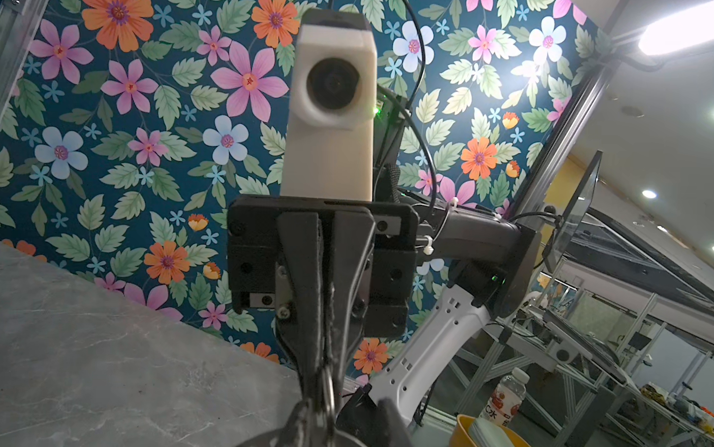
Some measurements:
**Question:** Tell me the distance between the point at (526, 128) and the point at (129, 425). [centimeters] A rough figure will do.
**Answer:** About 89 cm.

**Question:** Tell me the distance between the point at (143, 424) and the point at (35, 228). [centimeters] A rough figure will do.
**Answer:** About 47 cm.

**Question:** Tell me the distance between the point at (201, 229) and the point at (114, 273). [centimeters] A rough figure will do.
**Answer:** About 19 cm.

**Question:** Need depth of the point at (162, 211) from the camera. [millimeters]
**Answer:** About 661 mm.

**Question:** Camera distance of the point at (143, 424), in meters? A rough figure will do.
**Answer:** About 0.41 m.

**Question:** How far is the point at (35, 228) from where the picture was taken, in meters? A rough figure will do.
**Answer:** About 0.62 m.

